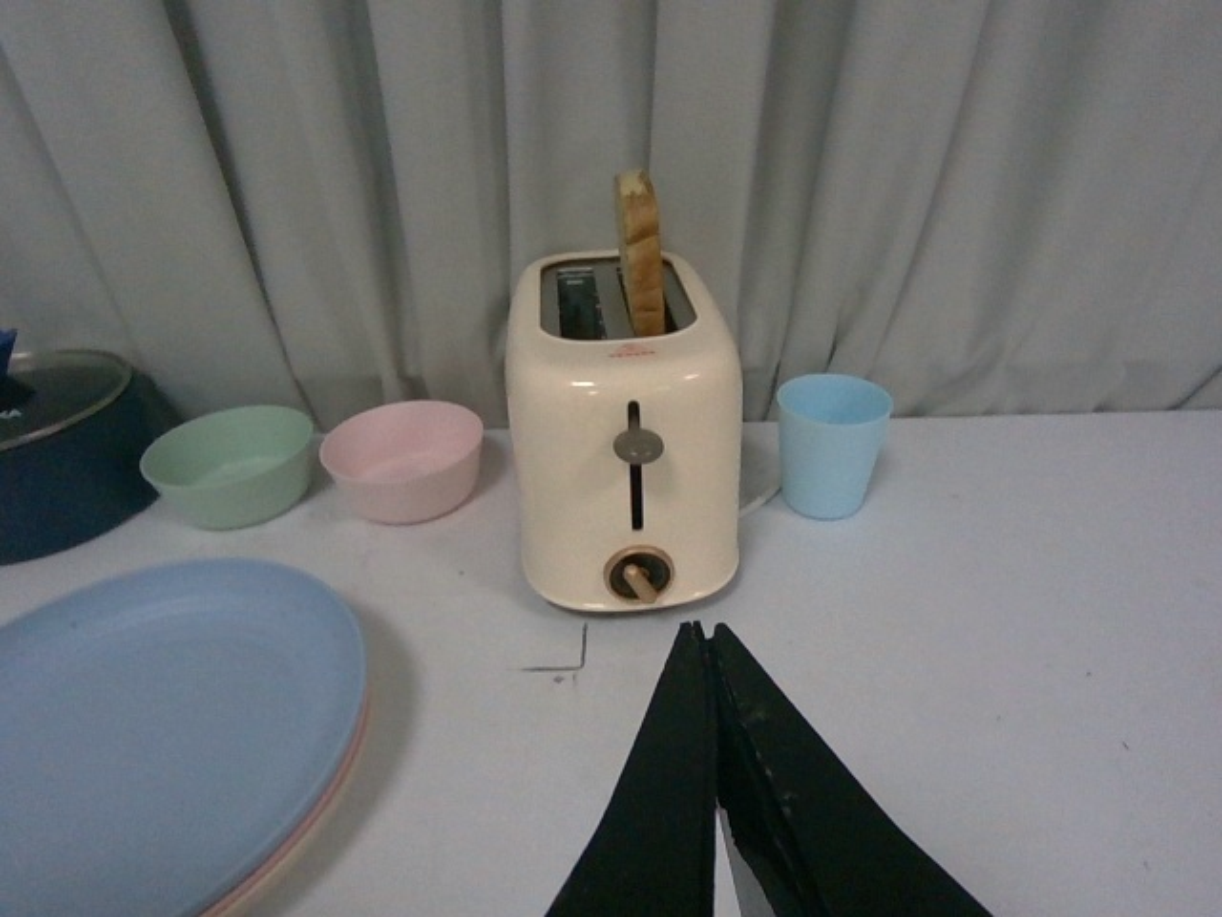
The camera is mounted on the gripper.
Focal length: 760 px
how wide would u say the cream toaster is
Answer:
About 125 millimetres across.
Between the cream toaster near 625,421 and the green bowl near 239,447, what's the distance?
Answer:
Roughly 388 millimetres.
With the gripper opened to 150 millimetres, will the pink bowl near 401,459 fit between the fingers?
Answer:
yes
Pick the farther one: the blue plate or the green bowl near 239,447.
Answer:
That would be the green bowl.
